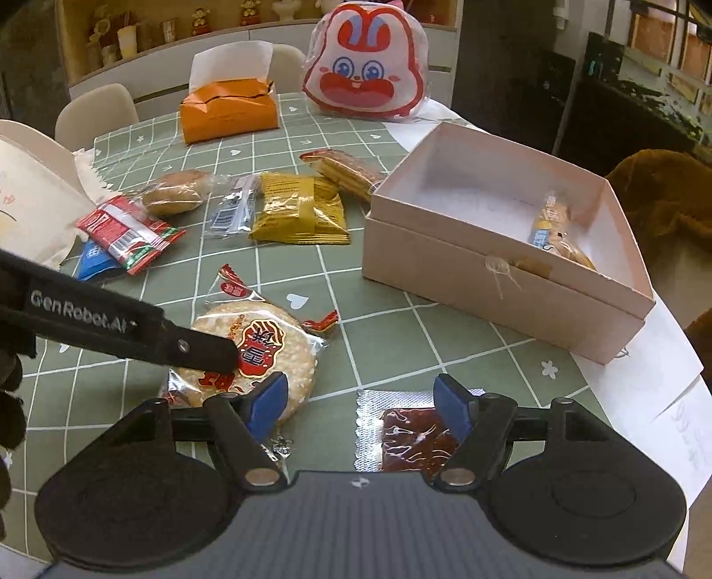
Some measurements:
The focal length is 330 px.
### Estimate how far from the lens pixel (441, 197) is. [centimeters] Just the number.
32.4

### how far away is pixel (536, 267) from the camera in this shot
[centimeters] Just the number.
17.6

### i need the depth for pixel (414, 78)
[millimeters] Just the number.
443

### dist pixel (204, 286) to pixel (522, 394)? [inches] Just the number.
9.3

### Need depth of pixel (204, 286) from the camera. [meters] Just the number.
0.235

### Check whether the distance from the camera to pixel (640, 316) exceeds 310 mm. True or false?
false

